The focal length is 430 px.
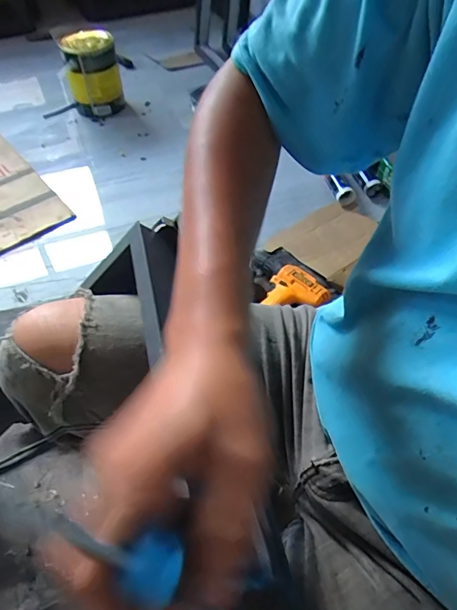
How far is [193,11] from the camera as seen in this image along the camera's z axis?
166.3 centimetres

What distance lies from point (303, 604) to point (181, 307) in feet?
0.719

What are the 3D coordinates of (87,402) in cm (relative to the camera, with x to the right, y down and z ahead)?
(-12.4, 8.5, 37.7)

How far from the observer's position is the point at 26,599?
0.596 m

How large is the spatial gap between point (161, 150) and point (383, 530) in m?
1.185

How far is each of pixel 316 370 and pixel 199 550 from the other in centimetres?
20.8

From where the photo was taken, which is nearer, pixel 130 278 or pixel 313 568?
pixel 313 568

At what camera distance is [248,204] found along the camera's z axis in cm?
31.0

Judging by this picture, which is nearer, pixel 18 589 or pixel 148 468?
pixel 148 468

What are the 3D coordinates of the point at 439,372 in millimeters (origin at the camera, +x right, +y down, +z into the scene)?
(123, 39, 250)

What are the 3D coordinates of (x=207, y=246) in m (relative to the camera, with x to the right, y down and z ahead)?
(-0.012, -0.035, 0.258)

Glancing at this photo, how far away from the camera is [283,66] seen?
0.935ft

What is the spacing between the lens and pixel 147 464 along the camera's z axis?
0.596ft

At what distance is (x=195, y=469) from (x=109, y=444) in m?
0.042

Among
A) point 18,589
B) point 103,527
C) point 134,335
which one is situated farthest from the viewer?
point 18,589

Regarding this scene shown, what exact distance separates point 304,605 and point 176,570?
6.83 inches

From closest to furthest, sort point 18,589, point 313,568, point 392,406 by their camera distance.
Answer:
point 392,406 < point 313,568 < point 18,589

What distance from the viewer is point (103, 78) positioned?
126.8 centimetres

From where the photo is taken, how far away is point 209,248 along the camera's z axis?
0.843ft

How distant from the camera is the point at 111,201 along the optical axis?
3.668ft

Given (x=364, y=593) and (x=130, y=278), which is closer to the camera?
(x=364, y=593)

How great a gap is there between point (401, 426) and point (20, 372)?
0.313 metres

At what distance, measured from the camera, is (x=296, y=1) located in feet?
0.893
